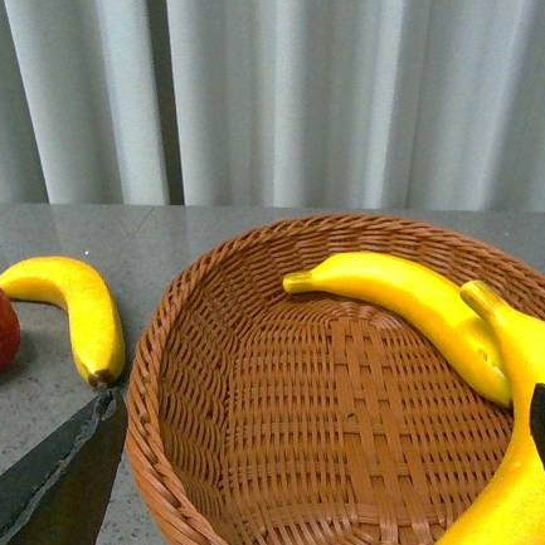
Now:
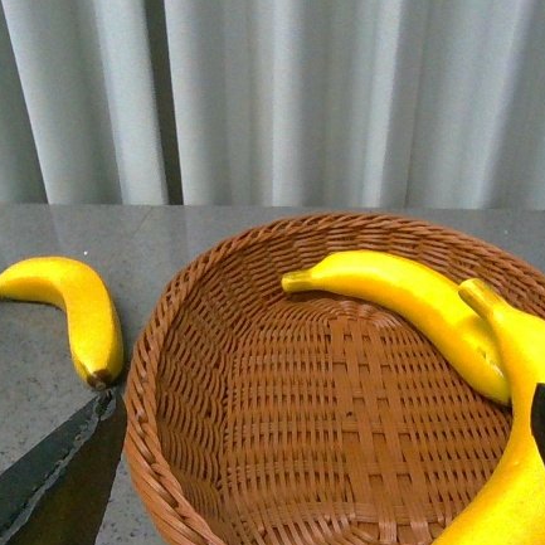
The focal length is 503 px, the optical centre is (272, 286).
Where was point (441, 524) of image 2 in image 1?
[442, 525]
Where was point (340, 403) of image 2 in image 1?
[341, 404]
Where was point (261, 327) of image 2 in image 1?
[262, 328]
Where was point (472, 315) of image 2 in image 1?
[473, 316]
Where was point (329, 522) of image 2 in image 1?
[330, 523]
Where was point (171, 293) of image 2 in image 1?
[173, 294]
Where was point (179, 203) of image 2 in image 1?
[180, 203]
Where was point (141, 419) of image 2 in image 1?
[143, 419]
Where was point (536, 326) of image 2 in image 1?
[537, 328]
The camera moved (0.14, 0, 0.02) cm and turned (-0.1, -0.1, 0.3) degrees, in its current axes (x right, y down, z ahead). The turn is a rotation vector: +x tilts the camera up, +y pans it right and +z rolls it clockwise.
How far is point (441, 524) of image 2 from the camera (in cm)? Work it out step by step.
Same point in image 1: (442, 525)
Lens distortion: small
Corrected for the turn = (442, 525) rotated by (0.1, 0.1, -0.3) degrees = (444, 523)
Parallax in x = 444 - 441 = 3 px, too small to triangulate
Depth ≈ 23.5 cm
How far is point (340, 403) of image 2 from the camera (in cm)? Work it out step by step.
Same point in image 1: (341, 404)
Lens distortion: small
Corrected for the turn = (341, 404) rotated by (0.1, 0.1, -0.3) degrees = (342, 403)
Parallax in x = 342 - 340 = 2 px, too small to triangulate
Depth ≈ 30.3 cm
